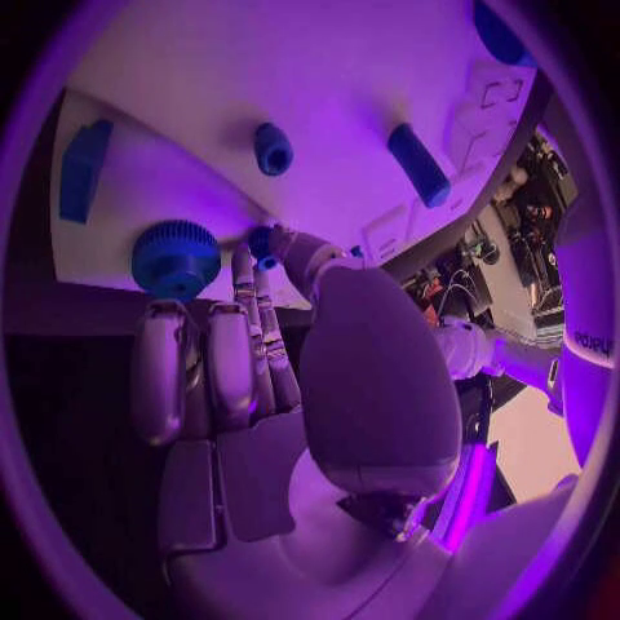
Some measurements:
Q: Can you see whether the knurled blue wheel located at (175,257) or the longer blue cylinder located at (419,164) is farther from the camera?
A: Looks like the knurled blue wheel.
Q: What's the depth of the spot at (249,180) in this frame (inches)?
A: It's about 2.9 inches away.
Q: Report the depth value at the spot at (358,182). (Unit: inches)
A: Roughly 4.1 inches from the viewpoint.
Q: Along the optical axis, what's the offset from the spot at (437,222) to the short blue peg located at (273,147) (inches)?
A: Looks like -6.6 inches.
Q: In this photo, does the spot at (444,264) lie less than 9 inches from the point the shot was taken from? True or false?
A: false
